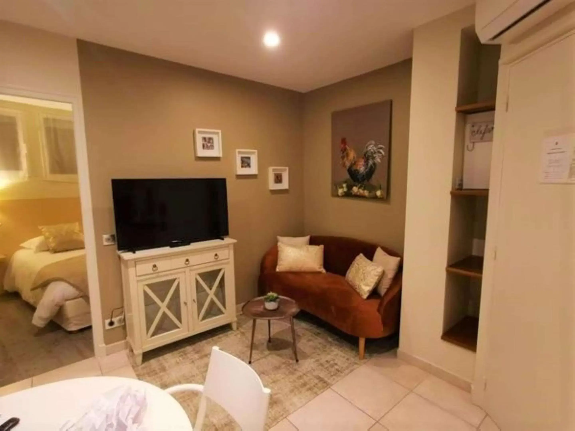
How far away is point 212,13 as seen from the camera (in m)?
1.97

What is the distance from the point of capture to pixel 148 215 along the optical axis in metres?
2.57

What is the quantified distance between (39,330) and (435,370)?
3727 mm

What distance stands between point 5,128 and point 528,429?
228 inches

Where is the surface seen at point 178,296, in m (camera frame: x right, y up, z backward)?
(-0.96, -0.72, -2.69)

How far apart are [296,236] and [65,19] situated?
297 cm

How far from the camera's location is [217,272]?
9.55 ft

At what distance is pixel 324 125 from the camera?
3604 millimetres

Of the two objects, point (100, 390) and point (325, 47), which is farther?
point (325, 47)

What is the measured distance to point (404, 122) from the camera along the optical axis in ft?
9.38

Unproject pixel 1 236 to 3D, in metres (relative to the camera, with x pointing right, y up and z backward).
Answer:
(-3.70, -0.27, -3.91)

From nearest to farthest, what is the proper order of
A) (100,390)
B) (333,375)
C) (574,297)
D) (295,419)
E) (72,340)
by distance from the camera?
(100,390)
(574,297)
(295,419)
(333,375)
(72,340)

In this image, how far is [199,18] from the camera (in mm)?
2025

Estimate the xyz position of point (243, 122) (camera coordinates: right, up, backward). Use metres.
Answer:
(-0.48, 1.01, -3.30)

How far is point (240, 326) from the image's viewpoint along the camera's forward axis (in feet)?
10.4

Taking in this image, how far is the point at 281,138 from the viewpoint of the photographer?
144 inches

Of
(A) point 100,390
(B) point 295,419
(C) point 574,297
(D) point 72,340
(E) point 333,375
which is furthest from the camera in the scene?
(D) point 72,340

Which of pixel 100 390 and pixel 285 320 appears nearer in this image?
pixel 100 390

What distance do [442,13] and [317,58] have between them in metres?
1.04

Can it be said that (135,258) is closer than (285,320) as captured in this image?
Yes

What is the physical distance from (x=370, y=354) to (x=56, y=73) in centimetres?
334

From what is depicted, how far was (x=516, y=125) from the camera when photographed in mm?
1687

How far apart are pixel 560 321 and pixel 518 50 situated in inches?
55.3
